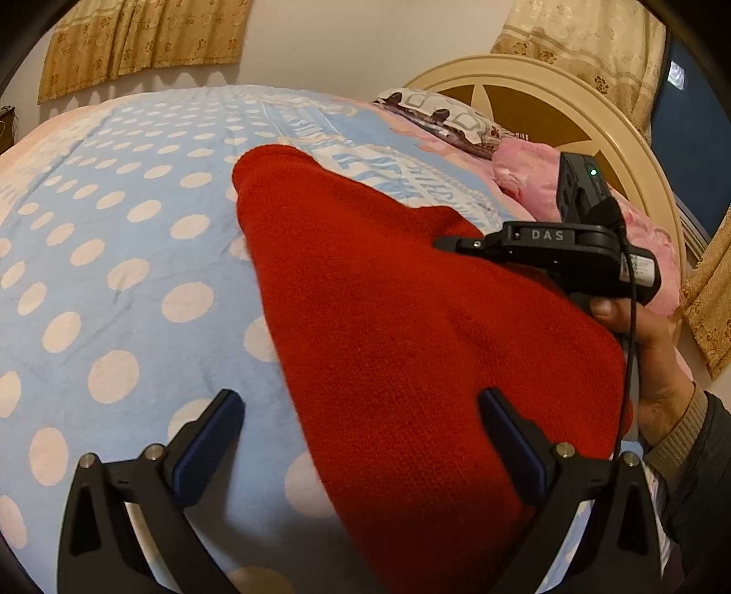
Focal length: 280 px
Of the pair the point at (x=505, y=245) and the point at (x=309, y=260), the one farther out is the point at (x=505, y=245).
The real-world distance between the point at (x=187, y=178) and the point at (x=188, y=145) is approximately 0.108 metres.
Between the point at (x=215, y=330) and the point at (x=256, y=318), the distance is 0.023 metres.
The distance between the lens and the point at (x=313, y=219) is 0.140 metres.
The distance between the lens and the point at (x=215, y=330) is 0.127 metres.
